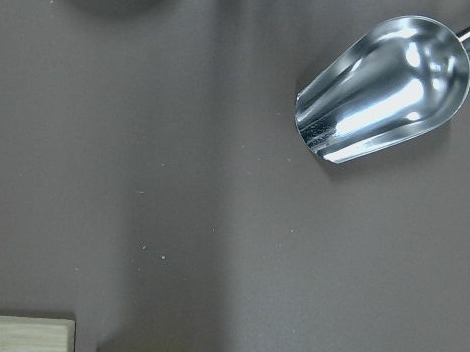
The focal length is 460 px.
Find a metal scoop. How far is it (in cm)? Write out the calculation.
Position in the image: (400, 81)
Edge pixels: (417, 16), (455, 112)
Span in pixels = sqrt((455 - 417)**2 + (112 - 16)**2) = 103 px
Real span ~ 8.6 cm
Depth = focal length * real span / span in pixels = 460 * 8.6 / 103 = 38.4 cm
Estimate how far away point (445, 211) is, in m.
0.408
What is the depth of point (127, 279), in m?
0.414
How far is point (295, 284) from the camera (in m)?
0.408
